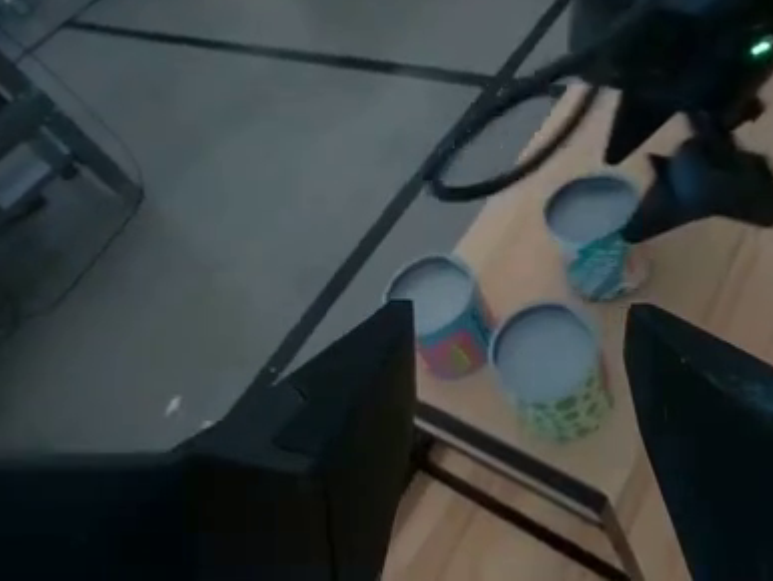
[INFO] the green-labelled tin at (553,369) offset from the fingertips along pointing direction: 220 mm
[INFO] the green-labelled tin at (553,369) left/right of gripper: right
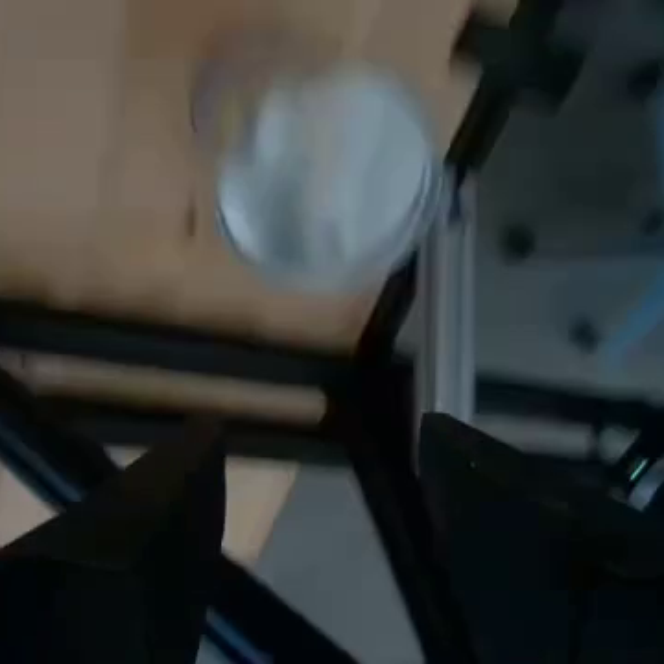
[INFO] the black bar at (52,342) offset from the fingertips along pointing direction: 182 mm
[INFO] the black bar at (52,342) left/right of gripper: left
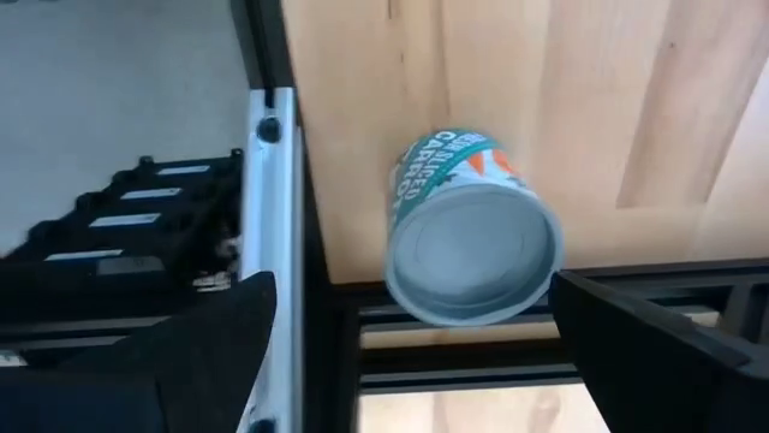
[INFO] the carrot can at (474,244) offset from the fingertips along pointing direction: 36 mm
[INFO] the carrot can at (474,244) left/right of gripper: right
